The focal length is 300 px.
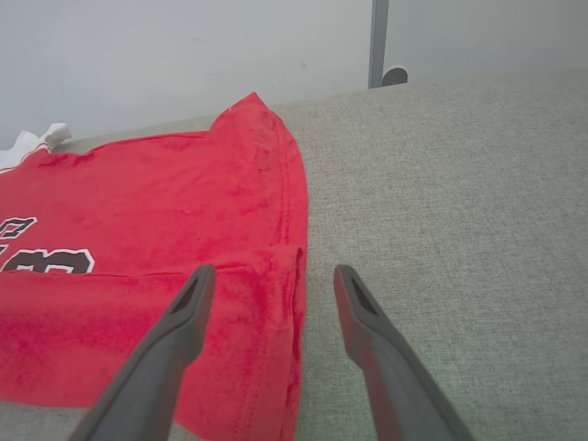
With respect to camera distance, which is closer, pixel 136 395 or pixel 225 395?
pixel 136 395

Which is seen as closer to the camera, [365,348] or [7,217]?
[365,348]

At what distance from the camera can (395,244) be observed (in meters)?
0.18

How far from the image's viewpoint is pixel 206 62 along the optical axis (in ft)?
1.48

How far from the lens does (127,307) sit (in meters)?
0.16

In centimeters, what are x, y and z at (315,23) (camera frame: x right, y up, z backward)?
(3.0, 27.2, -41.7)

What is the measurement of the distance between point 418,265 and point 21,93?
2.126ft

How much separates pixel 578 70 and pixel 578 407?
0.32 m

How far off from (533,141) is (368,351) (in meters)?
0.23

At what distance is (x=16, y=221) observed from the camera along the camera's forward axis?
238mm

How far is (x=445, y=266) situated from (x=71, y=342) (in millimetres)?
210

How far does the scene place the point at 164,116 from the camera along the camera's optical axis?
1.687ft

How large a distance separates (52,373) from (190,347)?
134 millimetres

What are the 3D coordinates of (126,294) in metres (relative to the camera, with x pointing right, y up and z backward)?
(-0.094, -0.042, -0.164)

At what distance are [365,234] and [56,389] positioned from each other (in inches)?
7.57

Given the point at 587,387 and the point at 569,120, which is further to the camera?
the point at 569,120

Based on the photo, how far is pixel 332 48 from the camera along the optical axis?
442mm

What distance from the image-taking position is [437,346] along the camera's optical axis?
0.489ft

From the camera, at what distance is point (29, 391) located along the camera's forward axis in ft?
0.49

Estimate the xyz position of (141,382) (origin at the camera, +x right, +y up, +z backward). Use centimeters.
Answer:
(-3.2, -3.4, -6.2)

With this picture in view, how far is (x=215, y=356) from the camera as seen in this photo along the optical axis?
143mm

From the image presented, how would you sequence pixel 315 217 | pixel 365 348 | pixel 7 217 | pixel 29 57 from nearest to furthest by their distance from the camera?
pixel 365 348, pixel 315 217, pixel 7 217, pixel 29 57

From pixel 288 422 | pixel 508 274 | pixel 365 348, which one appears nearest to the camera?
pixel 365 348
